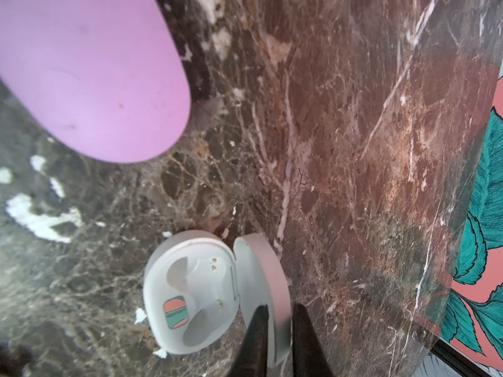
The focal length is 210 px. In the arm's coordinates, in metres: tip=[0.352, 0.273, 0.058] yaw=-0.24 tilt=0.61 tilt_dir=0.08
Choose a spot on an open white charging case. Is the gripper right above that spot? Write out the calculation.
Open white charging case: at (191, 294)
Spot straight below the gripper: (276, 317)
Error right in the image: about -0.030 m
Error up in the image: about 0.007 m
Image right, in the arm's axes = (cos(yaw), sin(yaw)) = (cos(-0.24), sin(-0.24)) = (0.971, -0.238)
Image up, in the arm's axes = (-sin(yaw), cos(yaw)) = (0.238, 0.971)
Move = error right * image right + error up * image up = -0.030 * (0.971, -0.238) + 0.007 * (0.238, 0.971) = (-0.027, 0.014) m
Goal = tip + move = (0.352, 0.273) + (-0.027, 0.014) = (0.325, 0.287) m
Distance to move = sqrt((-0.027)^2 + 0.014^2) = 0.030 m
Lined up (within 0.02 m)? 0.030 >= 0.02, so no
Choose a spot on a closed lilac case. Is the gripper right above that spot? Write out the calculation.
Closed lilac case: at (87, 74)
Spot straight below the gripper: (276, 317)
Error right in the image: about -0.049 m
Error up in the image: about 0.088 m
Image right, in the arm's axes = (cos(yaw), sin(yaw)) = (cos(-0.24), sin(-0.24)) = (0.971, -0.238)
Image up, in the arm's axes = (-sin(yaw), cos(yaw)) = (0.238, 0.971)
Move = error right * image right + error up * image up = -0.049 * (0.971, -0.238) + 0.088 * (0.238, 0.971) = (-0.027, 0.097) m
Goal = tip + move = (0.352, 0.273) + (-0.027, 0.097) = (0.325, 0.370) m
Distance to move = sqrt((-0.027)^2 + 0.097^2) = 0.101 m
Lined up (within 0.02 m)? 0.101 >= 0.02, so no
